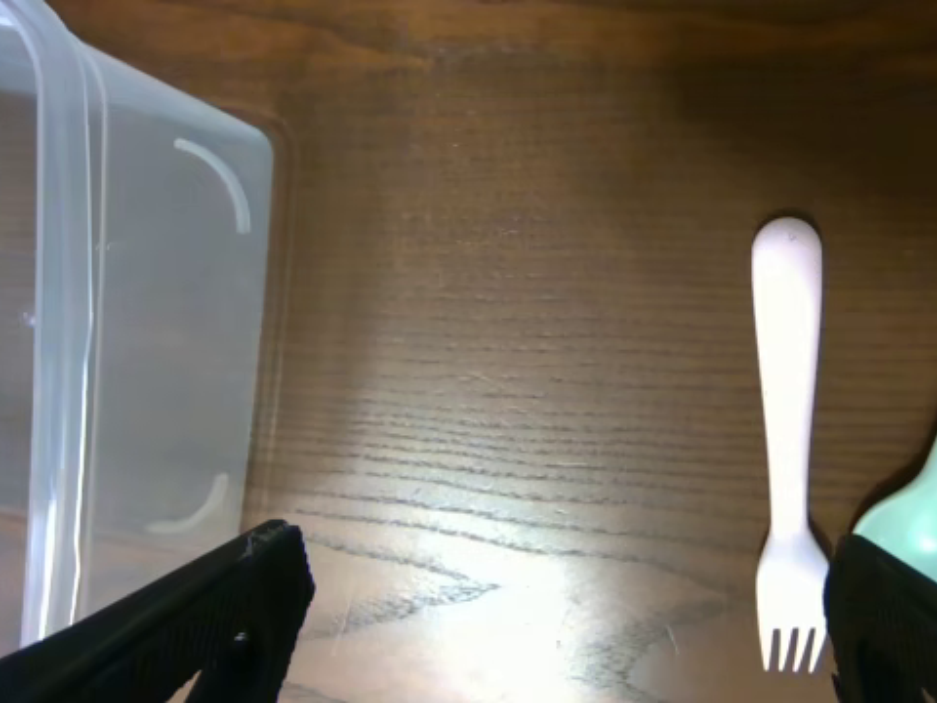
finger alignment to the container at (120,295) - left 14.0cm / up 0.3cm
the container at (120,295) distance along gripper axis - 11.6cm
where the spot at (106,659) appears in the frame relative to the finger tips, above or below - below
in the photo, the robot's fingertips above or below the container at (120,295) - below
